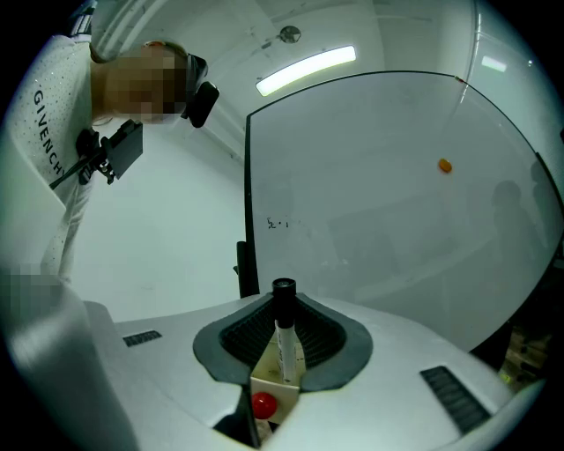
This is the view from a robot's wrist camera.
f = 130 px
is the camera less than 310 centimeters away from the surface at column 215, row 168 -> yep
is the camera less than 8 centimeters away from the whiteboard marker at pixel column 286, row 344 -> nope
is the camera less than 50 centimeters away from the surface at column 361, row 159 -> yep
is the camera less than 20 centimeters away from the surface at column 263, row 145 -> nope
